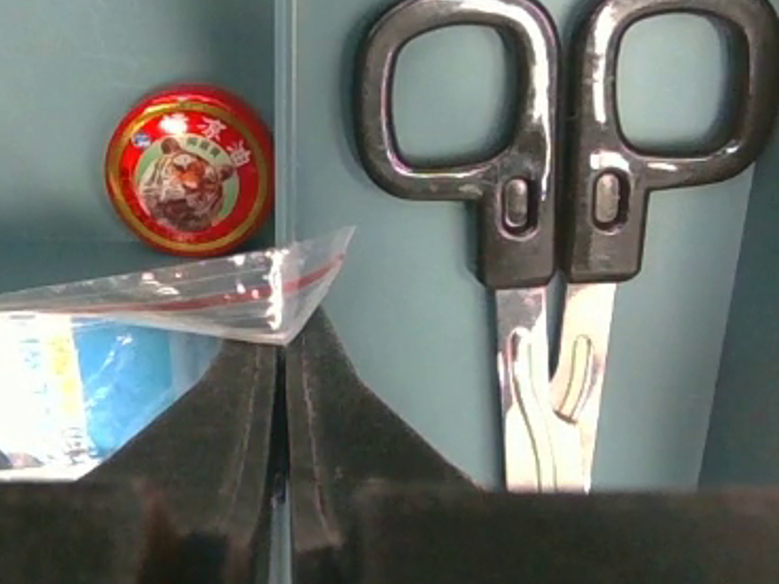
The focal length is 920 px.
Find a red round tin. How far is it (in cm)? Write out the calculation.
Location: (189, 168)
Opposite edges: (188, 87), (188, 254)
Apparent size = 254 - 87 = 167 px
Actual size ≈ 2.5 cm
Distance = focal length * actual size / apparent size = 920 * 2.5 / 167 = 13.8 cm
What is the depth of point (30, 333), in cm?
14.4
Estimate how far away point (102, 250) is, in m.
0.14
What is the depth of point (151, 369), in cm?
14.6
